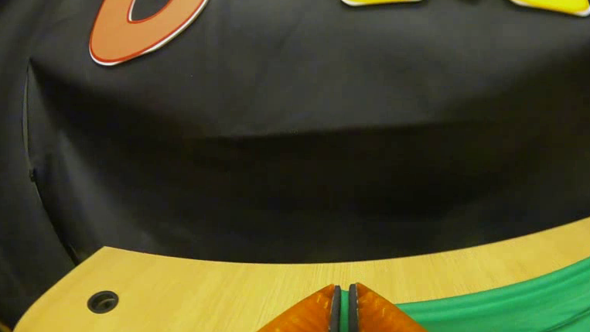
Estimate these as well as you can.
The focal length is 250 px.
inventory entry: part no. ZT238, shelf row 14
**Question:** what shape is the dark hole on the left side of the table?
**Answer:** round

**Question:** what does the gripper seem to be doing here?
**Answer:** it looks like it's handling some green fabric on a table.

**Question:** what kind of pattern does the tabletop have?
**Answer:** light wood grain

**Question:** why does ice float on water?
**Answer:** ice is less dense than liquid water because water expands when it freezes.

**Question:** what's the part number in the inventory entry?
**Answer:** ZT238

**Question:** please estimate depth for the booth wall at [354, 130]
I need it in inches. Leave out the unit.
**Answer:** 10.2

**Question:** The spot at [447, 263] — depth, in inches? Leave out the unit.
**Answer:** 8.5

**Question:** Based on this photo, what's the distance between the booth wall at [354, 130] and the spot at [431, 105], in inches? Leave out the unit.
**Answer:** 3.7

